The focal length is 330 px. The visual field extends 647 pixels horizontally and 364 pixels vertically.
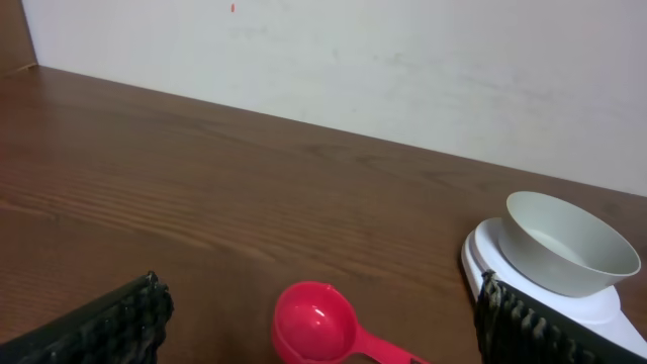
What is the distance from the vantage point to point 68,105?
0.490 metres

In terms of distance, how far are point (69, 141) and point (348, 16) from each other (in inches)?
17.05

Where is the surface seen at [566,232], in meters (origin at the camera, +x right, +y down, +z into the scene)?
(0.266, 0.055, 0.360)

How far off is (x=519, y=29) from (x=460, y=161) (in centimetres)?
23.0

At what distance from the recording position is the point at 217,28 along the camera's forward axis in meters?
0.542

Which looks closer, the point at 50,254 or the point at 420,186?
the point at 50,254

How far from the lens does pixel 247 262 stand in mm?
310

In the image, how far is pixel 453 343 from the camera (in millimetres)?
280

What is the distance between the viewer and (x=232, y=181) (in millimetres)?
413

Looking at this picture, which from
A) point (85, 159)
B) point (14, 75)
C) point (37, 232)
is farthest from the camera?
point (14, 75)

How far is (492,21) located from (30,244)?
0.641 m

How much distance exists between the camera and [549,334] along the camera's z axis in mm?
69

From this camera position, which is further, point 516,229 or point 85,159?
point 85,159

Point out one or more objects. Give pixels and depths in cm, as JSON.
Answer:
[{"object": "red scoop", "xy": [315, 325], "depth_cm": 26.4}, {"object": "white scale", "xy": [485, 257], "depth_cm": 33.1}, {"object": "white bowl", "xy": [568, 243], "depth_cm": 35.9}, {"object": "pale wall", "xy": [404, 61], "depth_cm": 54.9}]

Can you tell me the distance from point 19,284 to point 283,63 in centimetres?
45.2

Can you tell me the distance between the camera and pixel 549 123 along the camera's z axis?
0.591m

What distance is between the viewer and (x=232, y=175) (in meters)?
0.424

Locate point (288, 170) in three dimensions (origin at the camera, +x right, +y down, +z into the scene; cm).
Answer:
(-5.3, -1.6, 46.0)
